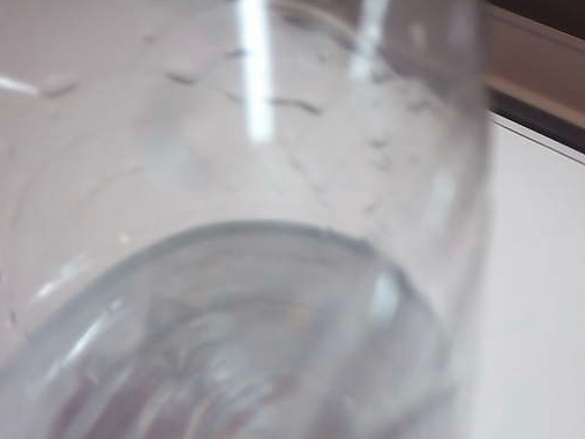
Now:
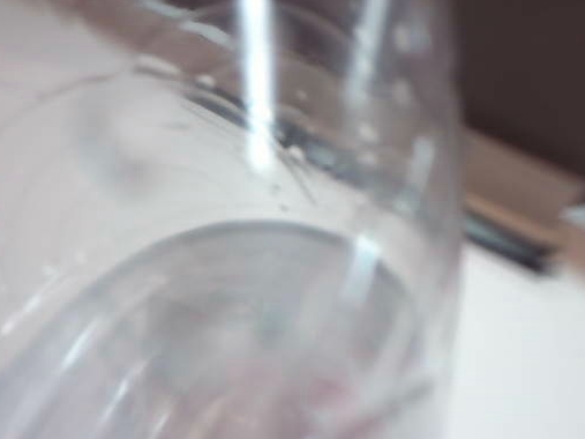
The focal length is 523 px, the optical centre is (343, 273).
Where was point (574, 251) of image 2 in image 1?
out of view
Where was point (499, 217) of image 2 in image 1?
out of view
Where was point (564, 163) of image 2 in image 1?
out of view
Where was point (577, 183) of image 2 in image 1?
out of view
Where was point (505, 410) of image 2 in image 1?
out of view
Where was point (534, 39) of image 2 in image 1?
out of view
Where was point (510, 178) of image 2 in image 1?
out of view
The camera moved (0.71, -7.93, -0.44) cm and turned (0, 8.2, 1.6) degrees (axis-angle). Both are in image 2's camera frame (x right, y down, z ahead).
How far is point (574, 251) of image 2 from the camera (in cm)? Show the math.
In image 1: out of view, so can't triangulate
Depth by eye ~ 49.5 cm
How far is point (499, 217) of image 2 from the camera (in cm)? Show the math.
In image 1: out of view, so can't triangulate
Depth by eye ~ 50.4 cm
